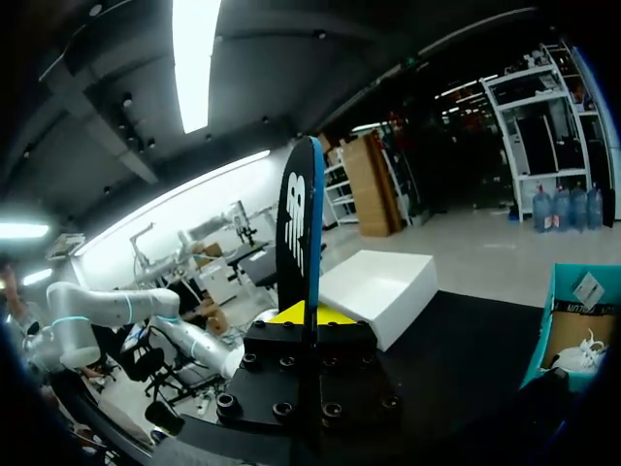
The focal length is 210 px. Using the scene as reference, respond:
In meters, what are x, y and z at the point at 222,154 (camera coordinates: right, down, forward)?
(-2.054, -1.710, 4.265)

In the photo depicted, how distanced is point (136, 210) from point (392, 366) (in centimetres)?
505.2

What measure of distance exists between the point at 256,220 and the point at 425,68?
14.127ft

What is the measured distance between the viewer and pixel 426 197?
327.4cm

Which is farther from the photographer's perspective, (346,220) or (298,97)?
(346,220)

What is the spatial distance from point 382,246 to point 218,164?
3.859m

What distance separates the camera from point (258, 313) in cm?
265.5

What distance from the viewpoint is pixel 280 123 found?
4845 millimetres

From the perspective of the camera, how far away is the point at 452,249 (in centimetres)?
199.0

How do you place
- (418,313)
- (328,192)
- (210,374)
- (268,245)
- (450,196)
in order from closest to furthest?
1. (418,313)
2. (210,374)
3. (268,245)
4. (450,196)
5. (328,192)

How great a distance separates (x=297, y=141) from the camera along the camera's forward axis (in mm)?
5006

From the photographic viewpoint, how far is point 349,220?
485.0 cm

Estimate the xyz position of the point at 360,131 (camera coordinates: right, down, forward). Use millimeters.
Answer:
(1162, -2266, 4347)

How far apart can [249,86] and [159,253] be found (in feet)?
12.527

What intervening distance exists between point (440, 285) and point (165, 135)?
15.113 feet

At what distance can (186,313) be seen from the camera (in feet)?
10.938

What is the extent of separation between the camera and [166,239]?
3687 millimetres

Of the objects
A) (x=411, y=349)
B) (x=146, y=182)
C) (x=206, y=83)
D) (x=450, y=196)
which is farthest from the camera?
(x=146, y=182)

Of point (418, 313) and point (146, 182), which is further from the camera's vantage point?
point (146, 182)

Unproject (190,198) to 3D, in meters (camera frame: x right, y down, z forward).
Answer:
(-2.672, -0.662, 3.984)

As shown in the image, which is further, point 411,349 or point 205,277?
point 205,277

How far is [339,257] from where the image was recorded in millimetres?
3377

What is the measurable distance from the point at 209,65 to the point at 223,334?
287.5cm
